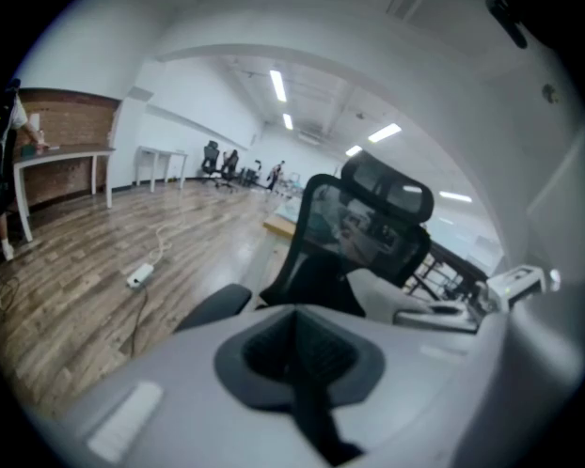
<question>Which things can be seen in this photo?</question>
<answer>A mesh office chair, white tables, more chairs, people, a power strip with cables, a wooden floor and ceiling lights are in view.</answer>
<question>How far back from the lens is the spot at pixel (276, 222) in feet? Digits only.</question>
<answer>1.9</answer>
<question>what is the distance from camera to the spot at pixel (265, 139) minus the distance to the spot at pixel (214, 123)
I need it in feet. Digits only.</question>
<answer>8.4</answer>
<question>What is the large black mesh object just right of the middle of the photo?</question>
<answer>An office chair</answer>
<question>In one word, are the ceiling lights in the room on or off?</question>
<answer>On</answer>
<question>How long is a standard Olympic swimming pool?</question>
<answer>50 metres</answer>
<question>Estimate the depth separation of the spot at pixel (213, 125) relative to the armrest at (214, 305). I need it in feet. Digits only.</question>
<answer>8.4</answer>
